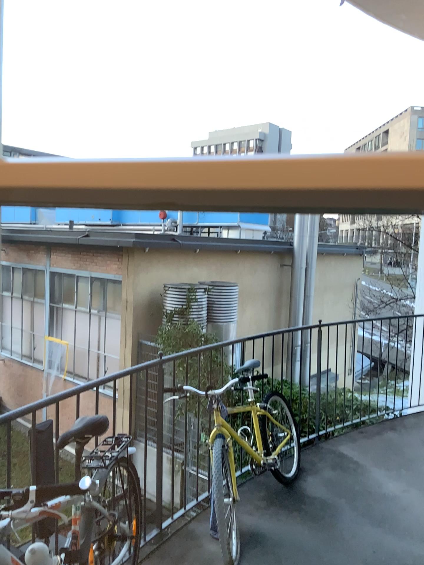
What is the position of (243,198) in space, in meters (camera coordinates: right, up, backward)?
(0.02, 0.05, -0.29)

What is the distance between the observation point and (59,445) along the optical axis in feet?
3.02

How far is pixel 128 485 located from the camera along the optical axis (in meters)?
1.28

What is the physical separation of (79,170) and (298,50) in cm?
305

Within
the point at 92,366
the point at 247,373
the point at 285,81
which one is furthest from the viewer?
the point at 285,81

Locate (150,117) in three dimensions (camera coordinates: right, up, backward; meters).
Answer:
(-0.16, 0.43, -1.27)

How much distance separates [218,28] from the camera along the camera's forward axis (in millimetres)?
1727

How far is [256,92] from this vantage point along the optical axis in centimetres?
223

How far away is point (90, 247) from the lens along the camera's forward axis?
3.34ft

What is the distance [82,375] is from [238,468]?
399 mm

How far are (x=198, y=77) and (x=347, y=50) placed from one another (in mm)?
3253

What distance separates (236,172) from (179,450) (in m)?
1.53

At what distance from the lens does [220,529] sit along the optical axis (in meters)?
2.06

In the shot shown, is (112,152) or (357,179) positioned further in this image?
(112,152)

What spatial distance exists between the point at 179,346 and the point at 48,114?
92 cm

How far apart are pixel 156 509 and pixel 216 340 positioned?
2.14 feet

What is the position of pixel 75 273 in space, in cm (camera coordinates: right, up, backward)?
(-27, 1, -95)

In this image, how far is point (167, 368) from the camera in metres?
1.50

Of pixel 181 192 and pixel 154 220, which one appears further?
pixel 154 220

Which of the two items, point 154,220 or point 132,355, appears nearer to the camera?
point 132,355

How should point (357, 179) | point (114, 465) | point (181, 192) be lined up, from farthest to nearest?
point (114, 465)
point (181, 192)
point (357, 179)

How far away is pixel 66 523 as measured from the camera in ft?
3.13

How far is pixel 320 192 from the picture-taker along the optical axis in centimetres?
27
